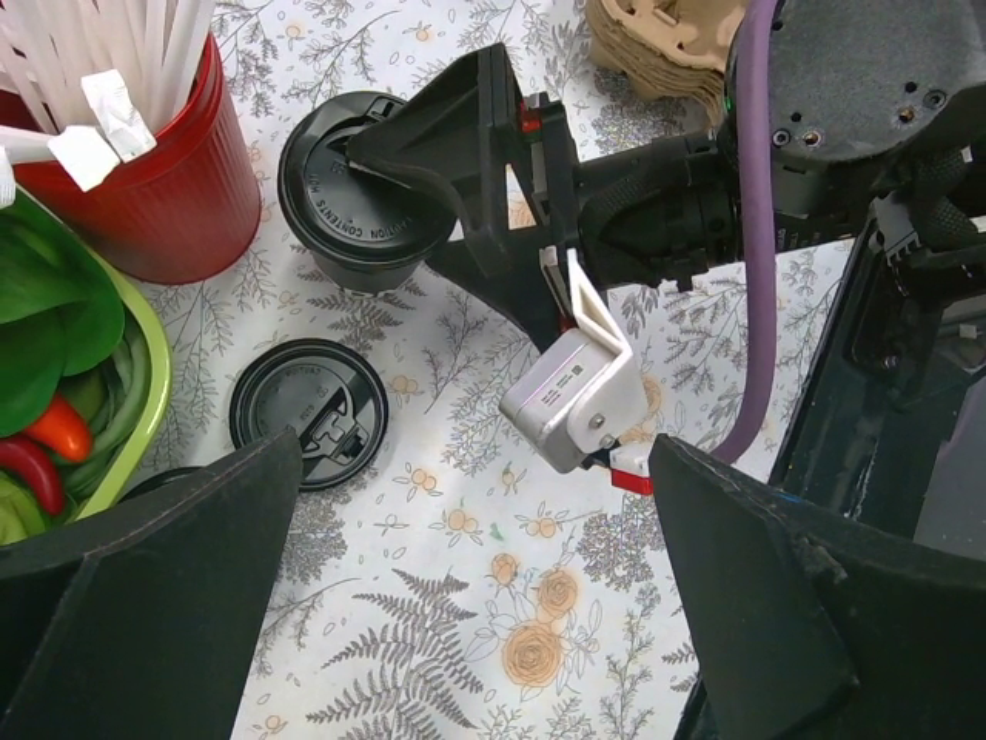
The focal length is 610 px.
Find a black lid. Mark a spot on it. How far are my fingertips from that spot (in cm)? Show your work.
Where the fingertips would meet: pixel (475, 448), depth ≈ 14.9 cm
Black lid: pixel (355, 216), depth ≈ 28.3 cm
Forward = object depth − fingertip depth = 28.3 − 14.9 = 13.4 cm
Right of the fingertips ≈ -5.8 cm
Down from the fingertips ≈ -9.2 cm
Total distance = √(forward² + right² + down²) = √(13.4² + (-5.8)² + (-9.2)²) = 17.3 cm
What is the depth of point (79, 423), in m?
0.292
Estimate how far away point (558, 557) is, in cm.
39.8
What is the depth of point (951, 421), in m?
0.487
